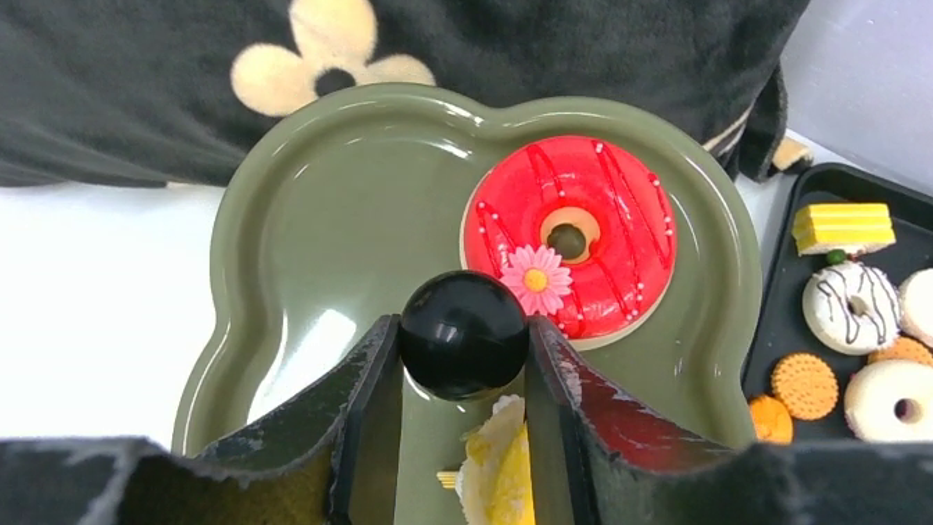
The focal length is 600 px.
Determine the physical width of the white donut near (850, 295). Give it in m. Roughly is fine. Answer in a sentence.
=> For the white donut near (850, 295), the width is 0.07 m.
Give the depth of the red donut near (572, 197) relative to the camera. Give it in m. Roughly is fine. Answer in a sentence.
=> The distance from the camera to the red donut near (572, 197) is 0.19 m.
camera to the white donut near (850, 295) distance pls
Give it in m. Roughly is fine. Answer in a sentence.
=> The camera sees the white donut near (850, 295) at a depth of 0.44 m.
